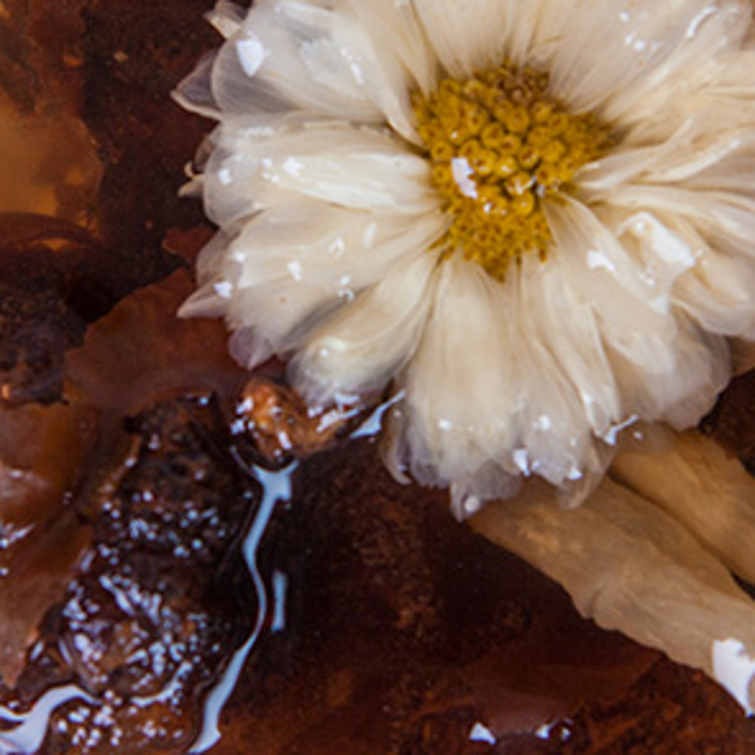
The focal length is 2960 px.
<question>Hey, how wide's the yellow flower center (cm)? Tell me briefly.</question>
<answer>Just about 1.1 cm.</answer>
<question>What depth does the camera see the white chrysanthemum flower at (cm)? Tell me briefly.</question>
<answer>Depth: 14.9 cm.</answer>
